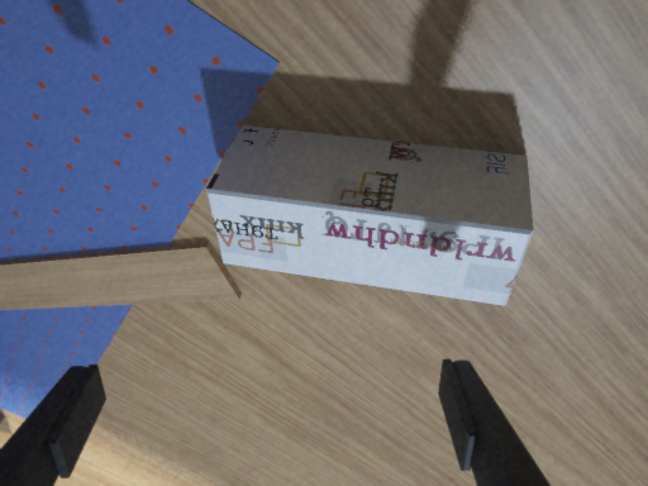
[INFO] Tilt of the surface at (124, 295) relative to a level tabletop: 0°
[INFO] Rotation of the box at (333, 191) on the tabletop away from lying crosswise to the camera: 1°
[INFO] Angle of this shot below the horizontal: 43°
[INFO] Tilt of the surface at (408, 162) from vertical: 0°
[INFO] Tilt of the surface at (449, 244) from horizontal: 0°
